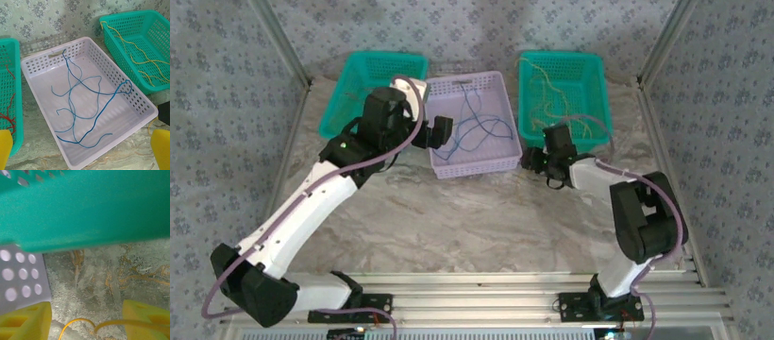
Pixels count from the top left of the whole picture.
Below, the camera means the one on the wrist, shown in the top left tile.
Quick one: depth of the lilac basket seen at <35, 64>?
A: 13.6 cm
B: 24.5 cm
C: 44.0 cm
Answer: C
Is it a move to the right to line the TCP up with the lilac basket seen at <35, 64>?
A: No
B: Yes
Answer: A
